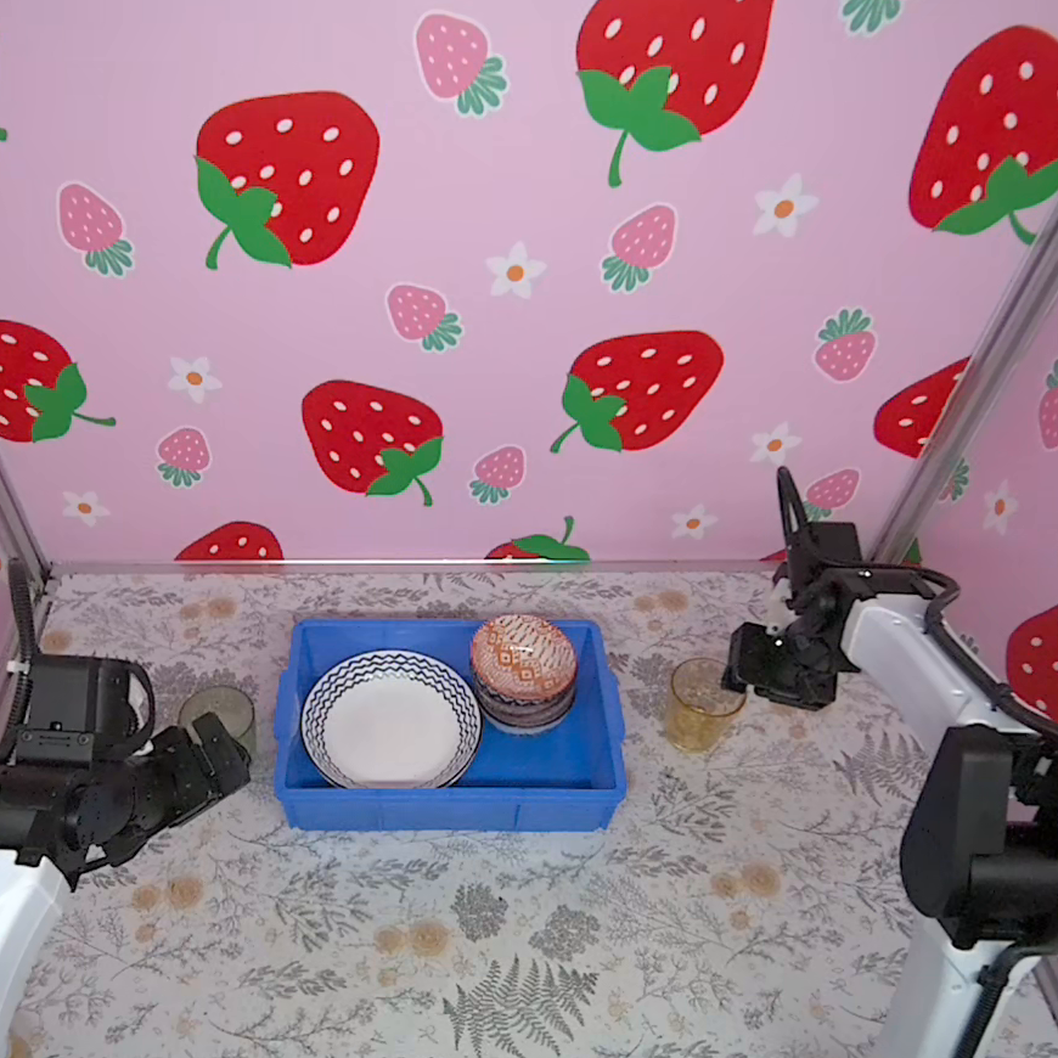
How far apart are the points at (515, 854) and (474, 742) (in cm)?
13.0
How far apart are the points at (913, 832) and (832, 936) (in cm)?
38.4
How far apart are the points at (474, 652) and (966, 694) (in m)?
0.498
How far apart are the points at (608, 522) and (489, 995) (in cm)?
66.1
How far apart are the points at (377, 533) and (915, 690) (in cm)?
75.8
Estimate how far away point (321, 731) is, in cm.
102.6
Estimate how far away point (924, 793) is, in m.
0.578
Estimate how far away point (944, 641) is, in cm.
63.3
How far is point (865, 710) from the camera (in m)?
1.092
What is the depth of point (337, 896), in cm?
93.8
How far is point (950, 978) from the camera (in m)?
0.579
